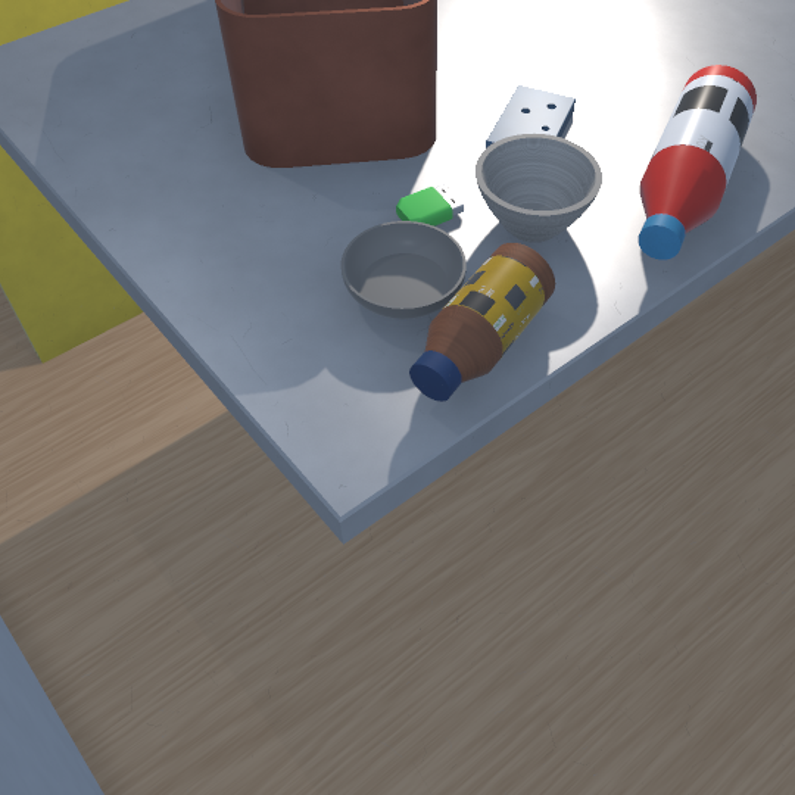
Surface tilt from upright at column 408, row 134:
0°
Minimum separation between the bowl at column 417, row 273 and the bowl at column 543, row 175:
0.035 m
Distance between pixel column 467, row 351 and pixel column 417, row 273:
0.109 m
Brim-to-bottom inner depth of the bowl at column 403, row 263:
0.020 m
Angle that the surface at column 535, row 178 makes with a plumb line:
31°
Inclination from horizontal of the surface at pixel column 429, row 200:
0°
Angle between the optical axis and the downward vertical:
38°
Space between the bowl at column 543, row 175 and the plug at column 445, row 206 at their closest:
0.020 m
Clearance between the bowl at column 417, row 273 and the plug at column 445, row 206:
0.018 m
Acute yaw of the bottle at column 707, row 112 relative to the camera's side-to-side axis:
65°
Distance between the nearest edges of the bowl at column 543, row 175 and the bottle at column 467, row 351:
0.029 m
